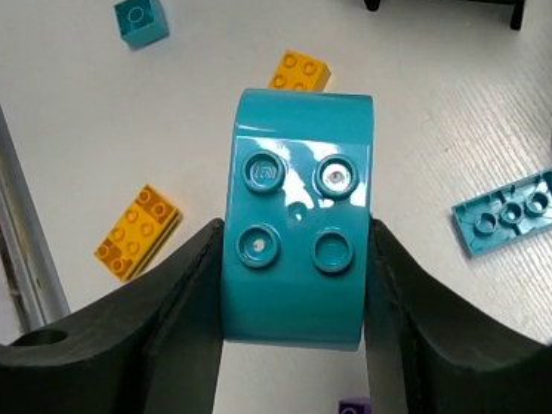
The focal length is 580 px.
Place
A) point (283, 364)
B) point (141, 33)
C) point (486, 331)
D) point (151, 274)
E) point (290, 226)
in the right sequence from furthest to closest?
1. point (141, 33)
2. point (283, 364)
3. point (290, 226)
4. point (151, 274)
5. point (486, 331)

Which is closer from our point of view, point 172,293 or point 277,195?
point 172,293

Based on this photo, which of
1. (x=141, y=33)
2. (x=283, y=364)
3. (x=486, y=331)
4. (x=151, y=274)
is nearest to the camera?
(x=486, y=331)

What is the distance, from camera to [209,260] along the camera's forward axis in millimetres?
117

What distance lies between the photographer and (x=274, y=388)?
38.4 cm

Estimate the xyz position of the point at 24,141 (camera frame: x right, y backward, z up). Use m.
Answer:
(-0.204, -0.484, 0.054)

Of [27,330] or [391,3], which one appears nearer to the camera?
[391,3]

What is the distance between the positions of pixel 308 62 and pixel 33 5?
273 millimetres

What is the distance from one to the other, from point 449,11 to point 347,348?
1.044 feet

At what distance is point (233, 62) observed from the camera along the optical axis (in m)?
0.435

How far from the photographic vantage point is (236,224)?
0.432ft

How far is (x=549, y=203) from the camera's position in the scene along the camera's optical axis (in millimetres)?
327

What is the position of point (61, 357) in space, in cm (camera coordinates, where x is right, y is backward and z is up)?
(-2.3, -6.5, -1.6)

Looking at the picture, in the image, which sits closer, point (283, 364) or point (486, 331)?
point (486, 331)

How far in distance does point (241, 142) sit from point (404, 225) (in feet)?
0.852

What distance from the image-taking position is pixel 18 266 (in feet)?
1.544

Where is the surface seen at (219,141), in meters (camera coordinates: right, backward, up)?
(-0.041, -0.428, 0.049)

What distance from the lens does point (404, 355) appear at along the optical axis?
0.237ft

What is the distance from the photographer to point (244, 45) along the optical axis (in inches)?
17.12

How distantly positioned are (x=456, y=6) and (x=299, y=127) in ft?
1.004

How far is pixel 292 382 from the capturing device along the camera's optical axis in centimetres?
38.1

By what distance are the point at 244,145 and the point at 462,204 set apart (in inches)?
9.52

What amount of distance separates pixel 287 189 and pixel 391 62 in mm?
292
